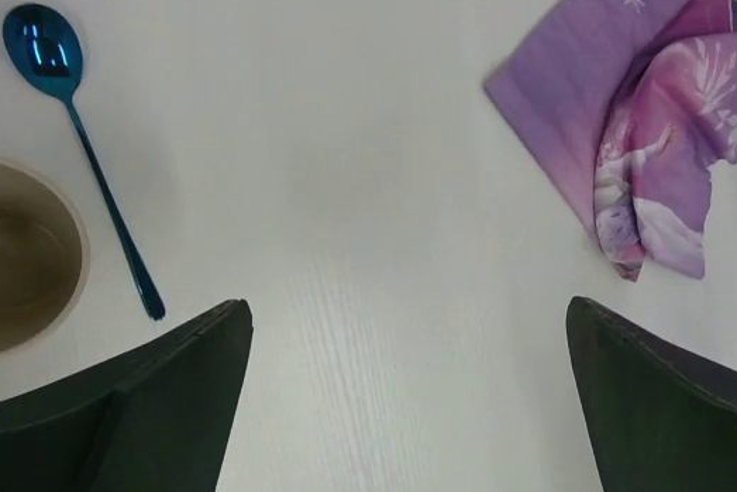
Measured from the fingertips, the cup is twelve inches away.
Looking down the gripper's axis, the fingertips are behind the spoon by nine inches.
